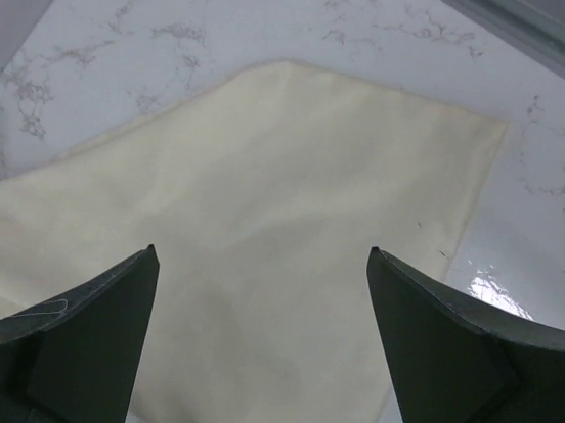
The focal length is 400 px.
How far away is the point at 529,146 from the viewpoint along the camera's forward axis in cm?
28.3

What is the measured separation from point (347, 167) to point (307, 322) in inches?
5.12

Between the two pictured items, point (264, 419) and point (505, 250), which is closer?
point (505, 250)

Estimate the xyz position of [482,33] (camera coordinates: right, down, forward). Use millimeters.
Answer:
(151, -135, 303)

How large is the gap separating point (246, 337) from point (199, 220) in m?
0.11

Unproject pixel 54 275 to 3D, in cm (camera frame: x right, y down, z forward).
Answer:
(-23.5, 6.6, 40.2)

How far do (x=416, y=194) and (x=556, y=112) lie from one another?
10.7 centimetres

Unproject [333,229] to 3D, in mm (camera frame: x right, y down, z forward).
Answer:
(41, 14, 326)

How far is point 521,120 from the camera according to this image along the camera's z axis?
0.942 feet

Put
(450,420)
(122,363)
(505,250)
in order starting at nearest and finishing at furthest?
(450,420)
(122,363)
(505,250)

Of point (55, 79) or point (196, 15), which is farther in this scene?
point (55, 79)

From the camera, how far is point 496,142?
0.29m

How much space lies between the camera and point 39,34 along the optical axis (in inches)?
19.37

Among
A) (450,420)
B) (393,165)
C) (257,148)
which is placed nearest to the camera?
(450,420)

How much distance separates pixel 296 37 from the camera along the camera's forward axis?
0.36 metres

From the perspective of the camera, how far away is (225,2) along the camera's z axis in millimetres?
391

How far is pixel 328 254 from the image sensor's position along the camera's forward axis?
1.068 feet

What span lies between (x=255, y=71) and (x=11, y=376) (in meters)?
0.34

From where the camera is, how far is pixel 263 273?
343mm

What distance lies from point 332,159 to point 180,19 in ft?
0.75

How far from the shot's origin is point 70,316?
8.5 centimetres

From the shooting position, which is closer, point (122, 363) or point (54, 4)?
point (122, 363)

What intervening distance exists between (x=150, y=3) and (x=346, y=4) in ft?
0.73
